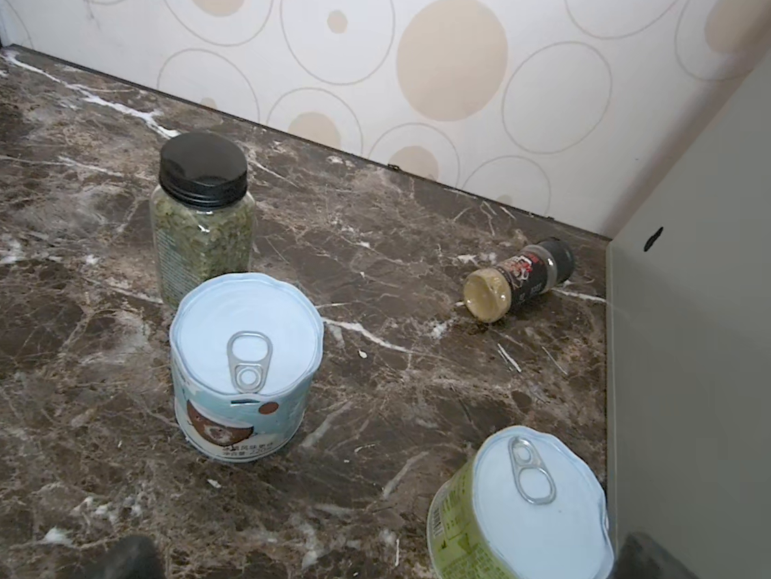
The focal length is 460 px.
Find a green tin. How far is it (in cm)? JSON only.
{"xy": [521, 531], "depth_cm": 21.2}
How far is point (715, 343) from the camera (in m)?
0.271
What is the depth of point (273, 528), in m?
0.238
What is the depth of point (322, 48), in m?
0.438
